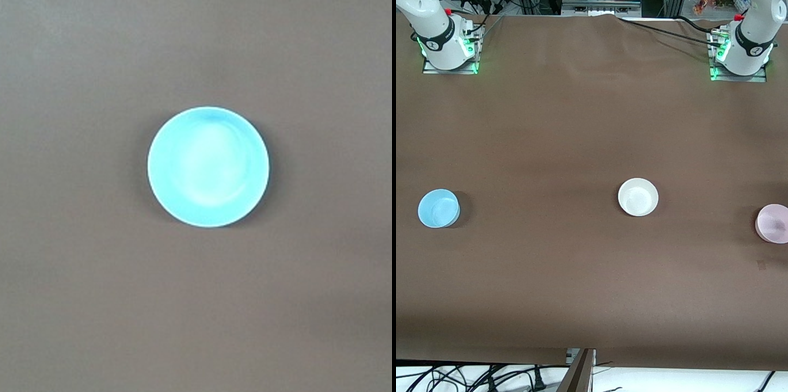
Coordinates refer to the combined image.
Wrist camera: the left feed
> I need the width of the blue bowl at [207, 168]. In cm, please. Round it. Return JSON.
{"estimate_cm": 12}
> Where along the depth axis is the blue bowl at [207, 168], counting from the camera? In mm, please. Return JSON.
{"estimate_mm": 561}
